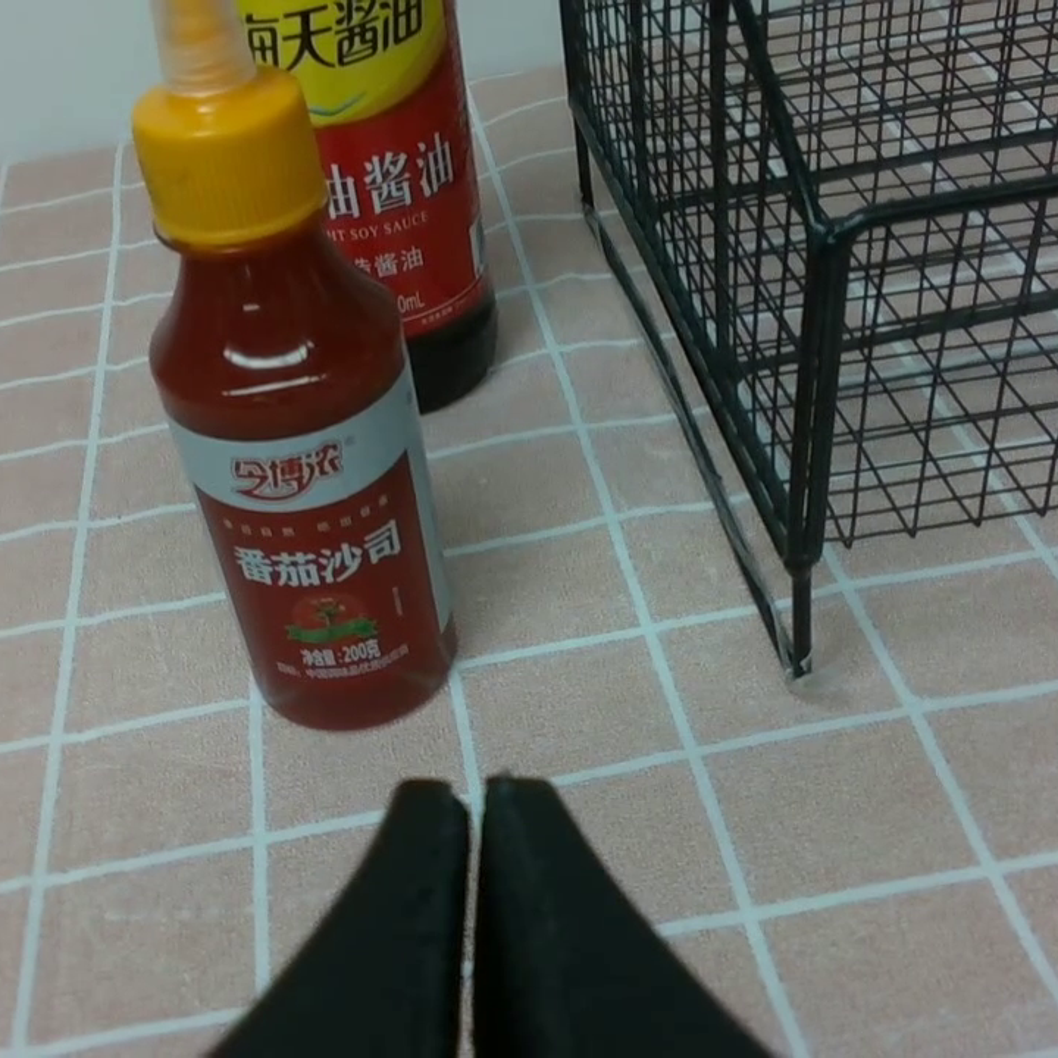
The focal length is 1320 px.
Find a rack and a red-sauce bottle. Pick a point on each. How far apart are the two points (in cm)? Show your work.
Rack: at (886, 174), depth ~ 45.9 cm
Red-sauce bottle: at (279, 347), depth ~ 24.4 cm
Offset in the image plane ~ 20.4 cm
Depth offset = 45.9 - 24.4 = 21.5 cm
Straight-line distance = sqrt(offset in the image plane**2 + depth offset**2) = sqrt(20.4**2 + 21.5**2) = 29.6 cm
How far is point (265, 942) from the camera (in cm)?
26.8
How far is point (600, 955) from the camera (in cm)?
8.5
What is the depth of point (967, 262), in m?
0.405
